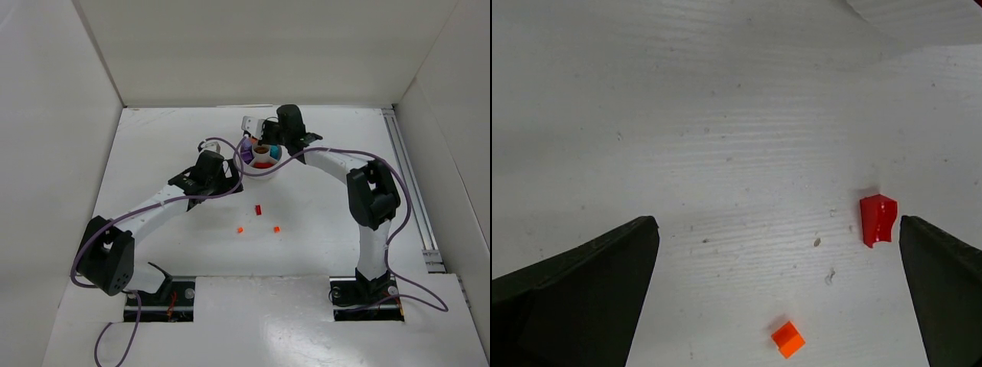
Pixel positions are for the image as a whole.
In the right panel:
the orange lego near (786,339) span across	1.6 cm
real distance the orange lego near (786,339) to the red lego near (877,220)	9.4 cm
